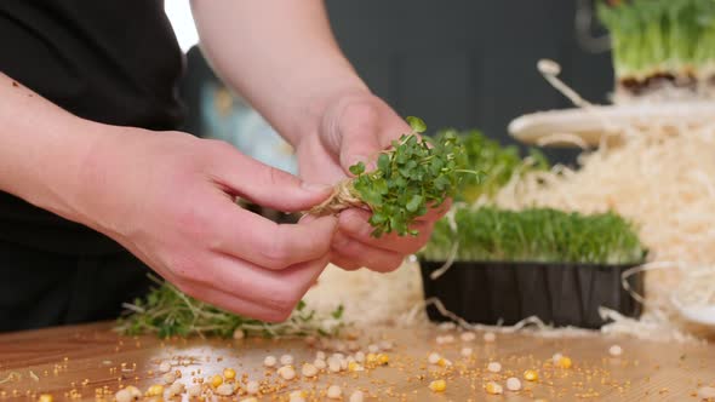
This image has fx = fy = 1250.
From the viewpoint of this photo, the green plant in background at (535, 236) is 1028 millimetres away.
From the viewpoint of this photo, the surface at (155, 327) is 965 millimetres away.
From the viewpoint of this photo, the bunch of microgreens at (216, 320) is 971 millimetres away.
From the viewpoint of this photo, the black plastic tray at (530, 291) is 1020 millimetres away.
From the viewpoint of this photo, the surface at (240, 164) is 764 millimetres away.
From the viewpoint of this photo, the surface at (22, 131) is 772 millimetres away.
The image puts the surface at (127, 201) at a depth of 752 millimetres.
